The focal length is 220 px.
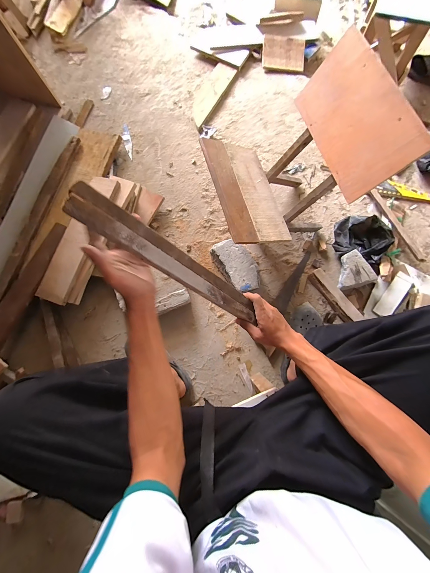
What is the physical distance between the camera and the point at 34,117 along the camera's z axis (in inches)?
36.12

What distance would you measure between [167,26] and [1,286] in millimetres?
1452

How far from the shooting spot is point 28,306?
2.436 feet

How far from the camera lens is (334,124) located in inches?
21.27

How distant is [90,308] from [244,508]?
0.726m

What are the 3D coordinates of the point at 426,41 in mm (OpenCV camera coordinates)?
(1119, -1296, 1143)

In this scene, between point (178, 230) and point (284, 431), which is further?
point (178, 230)

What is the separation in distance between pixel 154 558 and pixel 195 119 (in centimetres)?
125.2

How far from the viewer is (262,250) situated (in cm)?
84.3

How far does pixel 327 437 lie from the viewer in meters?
0.378

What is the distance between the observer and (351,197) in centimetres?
54.2

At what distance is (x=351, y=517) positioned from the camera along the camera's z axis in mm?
274

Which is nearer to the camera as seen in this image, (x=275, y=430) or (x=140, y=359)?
(x=140, y=359)

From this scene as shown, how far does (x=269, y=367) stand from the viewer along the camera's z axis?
2.491ft

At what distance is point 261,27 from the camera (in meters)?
1.004

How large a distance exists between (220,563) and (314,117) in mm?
857

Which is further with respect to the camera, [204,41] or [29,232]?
[204,41]

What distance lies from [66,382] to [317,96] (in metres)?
0.833

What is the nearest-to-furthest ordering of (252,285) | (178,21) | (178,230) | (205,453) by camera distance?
1. (205,453)
2. (252,285)
3. (178,230)
4. (178,21)

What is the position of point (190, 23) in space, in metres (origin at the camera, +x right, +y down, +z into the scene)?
(-0.126, -1.362, 1.119)

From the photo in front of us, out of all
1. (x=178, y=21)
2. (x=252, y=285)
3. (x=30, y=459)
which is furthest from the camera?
(x=178, y=21)

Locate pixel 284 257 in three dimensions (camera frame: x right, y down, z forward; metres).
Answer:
(0.268, -0.112, 0.837)

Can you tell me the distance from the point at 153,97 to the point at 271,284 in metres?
1.019
